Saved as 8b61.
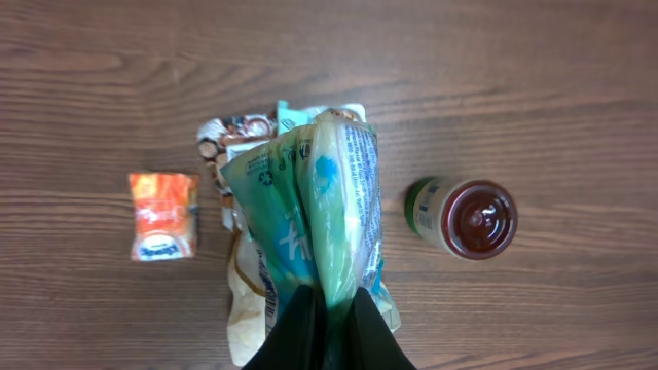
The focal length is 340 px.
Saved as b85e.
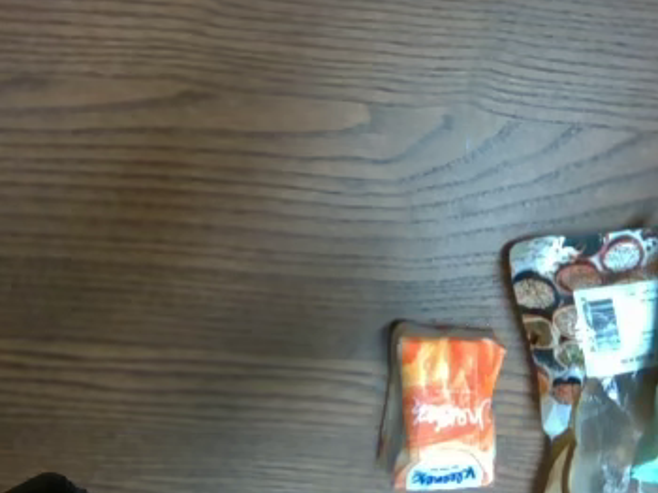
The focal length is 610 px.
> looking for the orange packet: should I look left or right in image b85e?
right
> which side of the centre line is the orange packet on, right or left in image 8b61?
left
